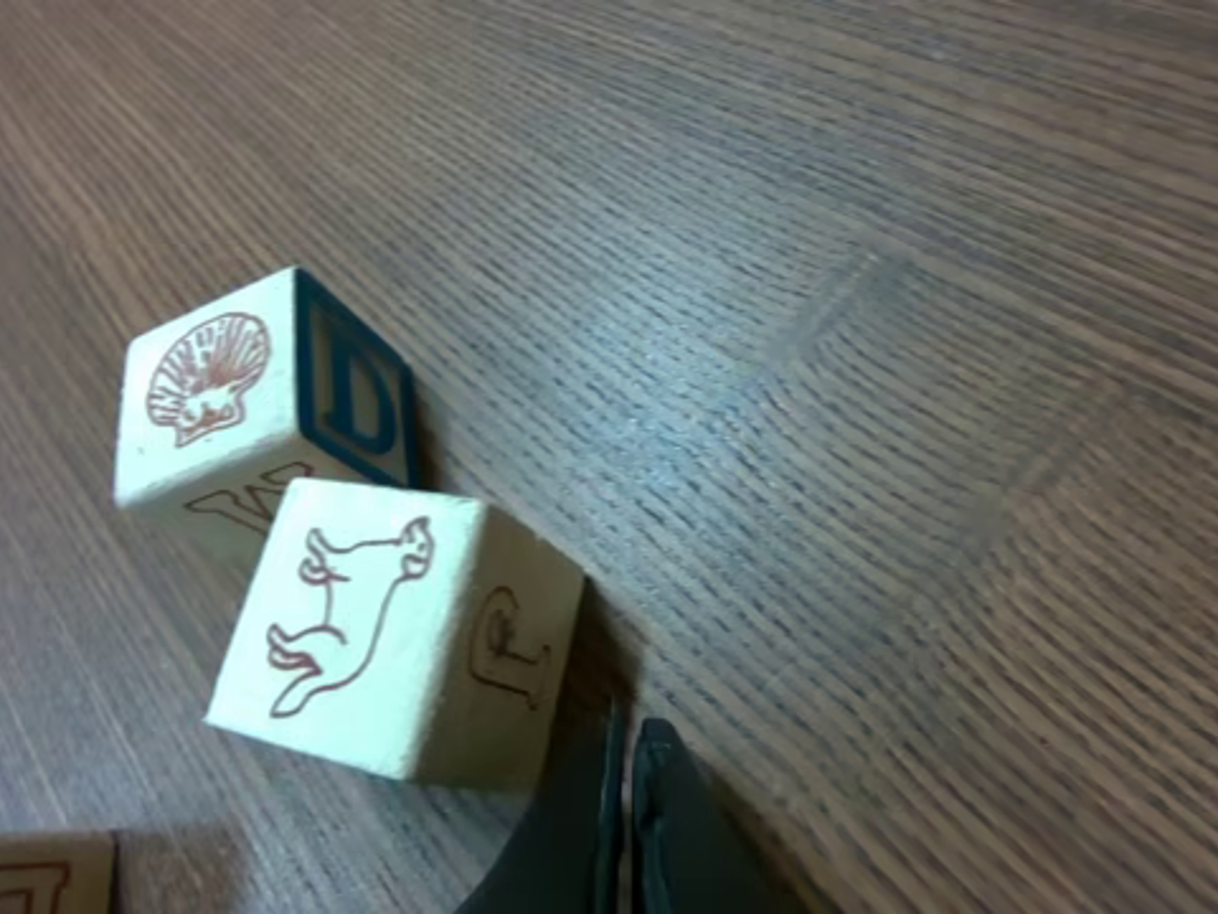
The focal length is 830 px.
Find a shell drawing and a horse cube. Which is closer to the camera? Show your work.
Shell drawing: pixel (214, 364), depth ≈ 11.5 cm
Horse cube: pixel (394, 661), depth ≈ 8.7 cm
Comparison: 8.7 < 11.5
Answer: horse cube
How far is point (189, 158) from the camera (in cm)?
19.2
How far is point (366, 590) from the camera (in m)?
0.091
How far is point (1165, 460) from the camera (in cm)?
9.7
